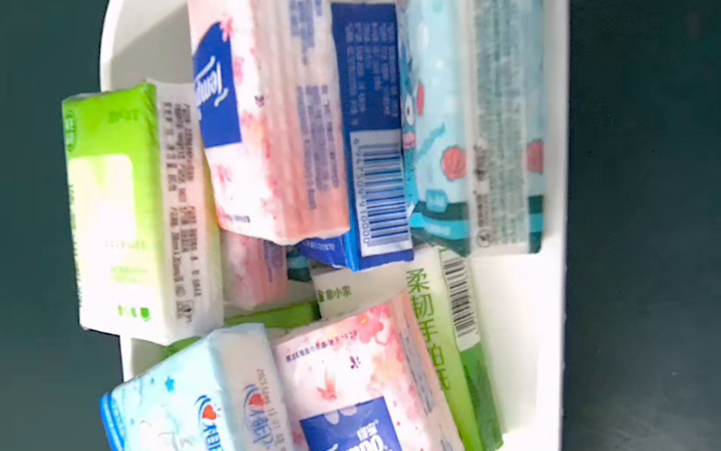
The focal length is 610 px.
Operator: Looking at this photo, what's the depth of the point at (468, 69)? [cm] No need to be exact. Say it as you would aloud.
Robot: Fifteen centimetres
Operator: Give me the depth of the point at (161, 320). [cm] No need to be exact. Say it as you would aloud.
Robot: Nineteen centimetres
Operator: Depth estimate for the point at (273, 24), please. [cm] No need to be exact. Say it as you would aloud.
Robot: Seventeen centimetres
